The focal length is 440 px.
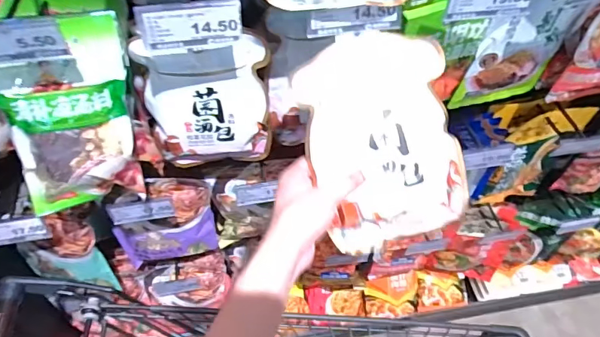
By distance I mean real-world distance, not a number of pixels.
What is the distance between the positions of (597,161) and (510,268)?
47.5cm

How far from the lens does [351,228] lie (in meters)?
0.488

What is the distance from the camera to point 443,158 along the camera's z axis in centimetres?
49.1

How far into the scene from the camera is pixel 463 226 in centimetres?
115.7

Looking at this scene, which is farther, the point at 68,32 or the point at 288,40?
the point at 288,40

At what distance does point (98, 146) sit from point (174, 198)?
0.267 meters

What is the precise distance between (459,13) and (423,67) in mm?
75

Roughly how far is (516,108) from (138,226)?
2.469 ft

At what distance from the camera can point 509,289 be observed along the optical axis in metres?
1.352

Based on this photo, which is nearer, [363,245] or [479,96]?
[363,245]

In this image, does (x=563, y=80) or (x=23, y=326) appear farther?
(x=23, y=326)

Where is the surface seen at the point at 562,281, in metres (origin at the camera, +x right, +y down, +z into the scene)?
(0.809, 0.351, 1.393)

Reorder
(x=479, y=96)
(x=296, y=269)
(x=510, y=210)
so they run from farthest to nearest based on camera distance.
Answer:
(x=510, y=210) > (x=479, y=96) > (x=296, y=269)

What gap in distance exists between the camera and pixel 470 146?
0.808 meters

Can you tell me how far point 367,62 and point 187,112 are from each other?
0.235m

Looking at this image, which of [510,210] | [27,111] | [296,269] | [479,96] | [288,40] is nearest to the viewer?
[296,269]

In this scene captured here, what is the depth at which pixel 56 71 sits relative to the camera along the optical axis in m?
0.486

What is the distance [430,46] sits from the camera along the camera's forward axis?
0.485 m

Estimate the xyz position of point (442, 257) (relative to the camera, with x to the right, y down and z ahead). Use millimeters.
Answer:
(399, 252, 1258)

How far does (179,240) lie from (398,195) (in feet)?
1.786

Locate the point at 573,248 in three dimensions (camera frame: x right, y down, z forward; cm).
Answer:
(77.2, 22.8, 128.3)

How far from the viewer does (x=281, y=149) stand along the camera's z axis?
673 millimetres

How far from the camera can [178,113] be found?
0.565m
